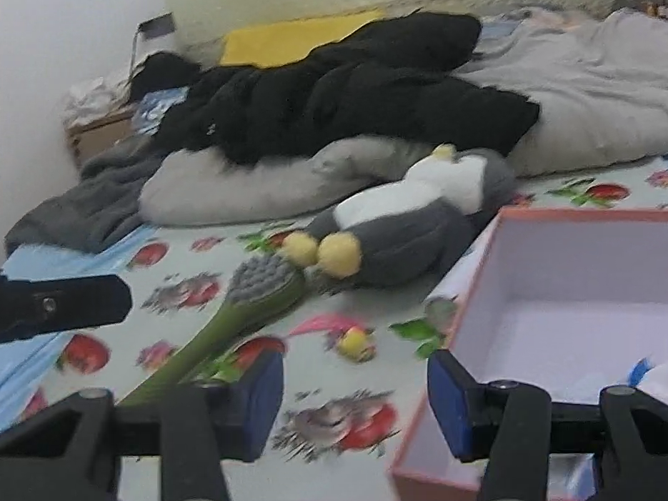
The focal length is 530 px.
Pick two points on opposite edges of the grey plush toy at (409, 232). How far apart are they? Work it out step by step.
Physical size ≈ 11.9 cm
Endpoints: (383, 185), (430, 269)
Size in the image = √((430 - 383)² + (269 - 185)²) = 96 px
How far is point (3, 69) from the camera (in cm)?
153.8
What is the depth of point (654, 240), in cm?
47.4
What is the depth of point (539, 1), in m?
1.828
